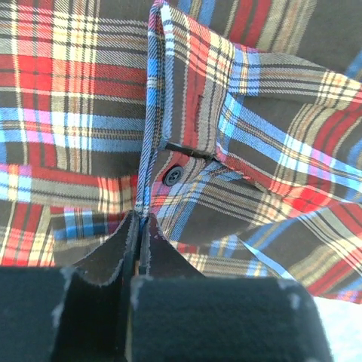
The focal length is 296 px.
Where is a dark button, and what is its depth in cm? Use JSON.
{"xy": [173, 176], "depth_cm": 17.9}
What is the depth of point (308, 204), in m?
0.207
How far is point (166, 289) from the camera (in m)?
0.033
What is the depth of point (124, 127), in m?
0.175
